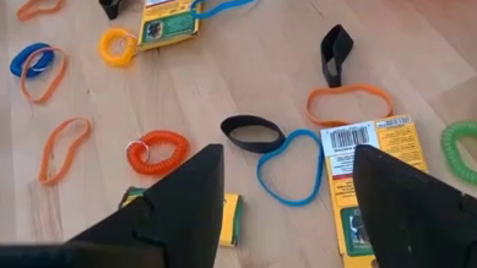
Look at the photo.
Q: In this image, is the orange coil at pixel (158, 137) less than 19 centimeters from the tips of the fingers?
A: no
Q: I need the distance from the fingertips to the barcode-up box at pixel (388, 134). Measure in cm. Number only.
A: 21.2
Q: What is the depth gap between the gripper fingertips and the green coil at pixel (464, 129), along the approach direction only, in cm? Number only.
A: 17.3
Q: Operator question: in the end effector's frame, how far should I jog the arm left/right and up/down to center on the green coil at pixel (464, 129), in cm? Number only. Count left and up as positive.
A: -14.3, -7.2
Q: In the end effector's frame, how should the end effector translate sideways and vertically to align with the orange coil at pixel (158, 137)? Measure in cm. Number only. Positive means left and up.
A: 10.2, -11.0
